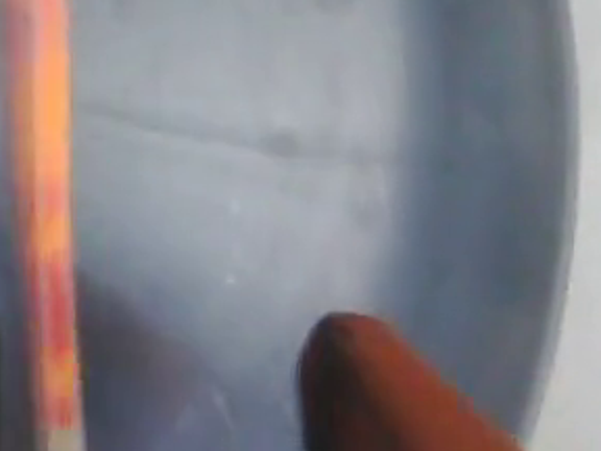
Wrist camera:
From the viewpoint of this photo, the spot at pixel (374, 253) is 0.176m away.
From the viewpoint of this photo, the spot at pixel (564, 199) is 0.183m away.
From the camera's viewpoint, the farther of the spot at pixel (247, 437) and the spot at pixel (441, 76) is the spot at pixel (441, 76).
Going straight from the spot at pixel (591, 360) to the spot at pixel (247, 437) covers 0.072m.
